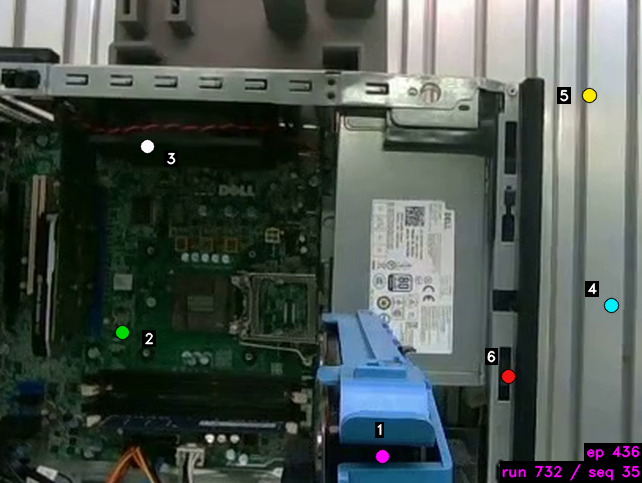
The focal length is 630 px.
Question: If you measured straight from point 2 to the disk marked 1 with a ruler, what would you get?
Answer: 37.4cm

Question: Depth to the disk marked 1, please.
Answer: 12.3cm

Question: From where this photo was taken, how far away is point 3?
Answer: 32.9cm

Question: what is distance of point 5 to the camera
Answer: 48.1cm

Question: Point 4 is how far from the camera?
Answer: 47.9cm

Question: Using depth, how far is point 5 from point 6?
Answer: 27.6cm

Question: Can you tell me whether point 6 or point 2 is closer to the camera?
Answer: point 6

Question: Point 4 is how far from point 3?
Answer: 36.2cm

